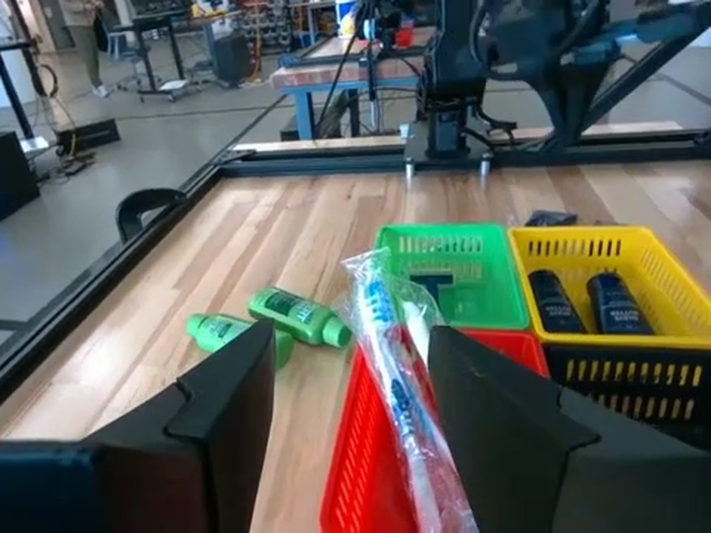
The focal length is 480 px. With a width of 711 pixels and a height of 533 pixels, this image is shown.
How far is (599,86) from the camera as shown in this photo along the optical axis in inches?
16.68

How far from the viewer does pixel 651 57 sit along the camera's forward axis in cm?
62.7

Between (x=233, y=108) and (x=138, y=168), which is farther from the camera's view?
(x=233, y=108)

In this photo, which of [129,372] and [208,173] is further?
[208,173]

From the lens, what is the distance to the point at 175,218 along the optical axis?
650 mm

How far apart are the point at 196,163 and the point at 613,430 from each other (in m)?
4.01

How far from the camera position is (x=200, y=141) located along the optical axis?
422.0cm

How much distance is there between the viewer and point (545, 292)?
40.6 cm

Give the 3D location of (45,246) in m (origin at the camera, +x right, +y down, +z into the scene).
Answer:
(-1.851, -0.120, 2.691)

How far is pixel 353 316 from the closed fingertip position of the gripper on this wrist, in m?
0.20

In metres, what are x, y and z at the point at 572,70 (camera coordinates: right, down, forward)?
(0.176, -0.161, 0.409)

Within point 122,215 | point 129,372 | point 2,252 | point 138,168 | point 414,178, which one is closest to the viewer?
point 129,372

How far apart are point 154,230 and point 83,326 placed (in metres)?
0.19

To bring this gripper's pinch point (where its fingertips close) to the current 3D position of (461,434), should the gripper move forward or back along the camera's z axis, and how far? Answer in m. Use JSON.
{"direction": "back", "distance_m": 0.018}

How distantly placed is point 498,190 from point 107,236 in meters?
2.68

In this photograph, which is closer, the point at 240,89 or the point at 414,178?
the point at 414,178

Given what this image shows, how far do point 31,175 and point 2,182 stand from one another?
260mm

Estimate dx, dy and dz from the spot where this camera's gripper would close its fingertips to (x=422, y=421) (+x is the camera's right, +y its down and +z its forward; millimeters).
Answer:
(37, 67, 162)

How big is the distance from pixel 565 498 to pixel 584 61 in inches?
16.55

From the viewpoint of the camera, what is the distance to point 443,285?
45.7cm

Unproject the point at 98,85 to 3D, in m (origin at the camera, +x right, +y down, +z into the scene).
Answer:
(-2.658, -1.881, 4.725)

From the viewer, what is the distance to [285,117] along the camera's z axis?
4.31m

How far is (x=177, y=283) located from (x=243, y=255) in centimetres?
8.5

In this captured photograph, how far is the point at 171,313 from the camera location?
46.7 cm

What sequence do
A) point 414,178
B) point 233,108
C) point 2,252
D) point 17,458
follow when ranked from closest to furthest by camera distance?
1. point 17,458
2. point 414,178
3. point 2,252
4. point 233,108

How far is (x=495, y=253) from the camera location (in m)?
0.45

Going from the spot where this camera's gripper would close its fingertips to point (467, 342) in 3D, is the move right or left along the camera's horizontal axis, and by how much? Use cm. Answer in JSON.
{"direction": "right", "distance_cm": 2.2}
